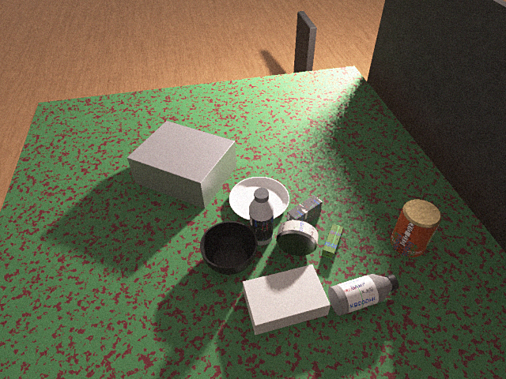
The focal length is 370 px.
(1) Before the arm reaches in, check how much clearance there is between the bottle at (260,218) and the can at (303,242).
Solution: 1.4 centimeters
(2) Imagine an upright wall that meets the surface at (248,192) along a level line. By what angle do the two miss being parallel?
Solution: 90 degrees
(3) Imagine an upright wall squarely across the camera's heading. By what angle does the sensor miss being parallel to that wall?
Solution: 46 degrees
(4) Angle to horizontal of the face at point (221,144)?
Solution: 0 degrees
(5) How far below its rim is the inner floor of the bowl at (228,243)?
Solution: 5.2 centimeters
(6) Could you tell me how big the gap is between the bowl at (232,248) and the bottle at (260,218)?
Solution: 0.6 centimeters
